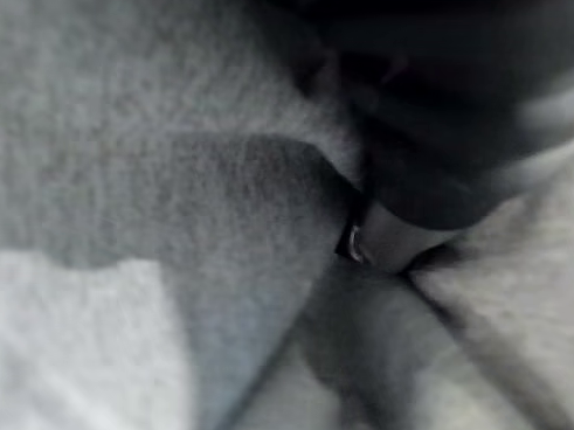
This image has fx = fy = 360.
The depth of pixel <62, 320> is 61mm.
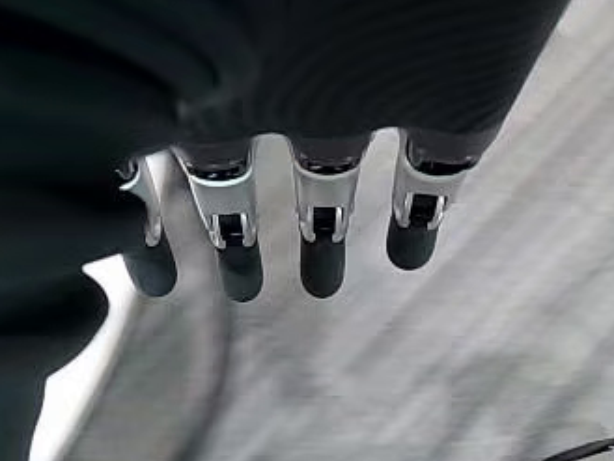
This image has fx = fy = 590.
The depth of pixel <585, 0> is 812mm.
